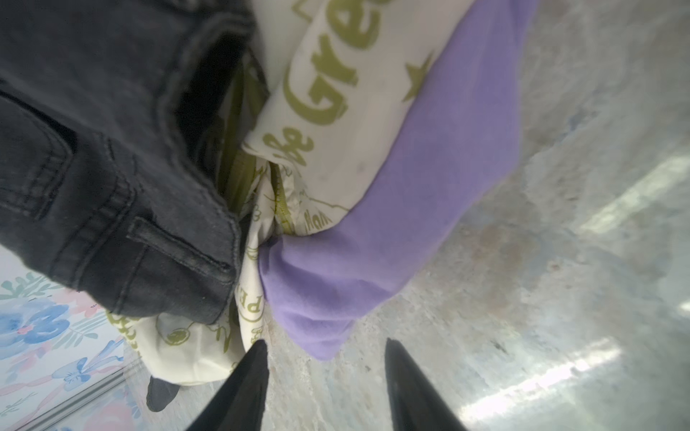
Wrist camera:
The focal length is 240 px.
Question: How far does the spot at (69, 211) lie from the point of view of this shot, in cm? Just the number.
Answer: 11.7

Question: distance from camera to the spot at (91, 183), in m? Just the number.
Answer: 0.125

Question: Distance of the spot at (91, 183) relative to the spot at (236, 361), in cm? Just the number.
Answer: 12.7

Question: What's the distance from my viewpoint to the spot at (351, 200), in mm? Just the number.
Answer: 80

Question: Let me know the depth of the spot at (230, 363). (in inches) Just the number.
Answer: 6.2

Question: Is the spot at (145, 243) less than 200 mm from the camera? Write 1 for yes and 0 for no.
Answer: 1

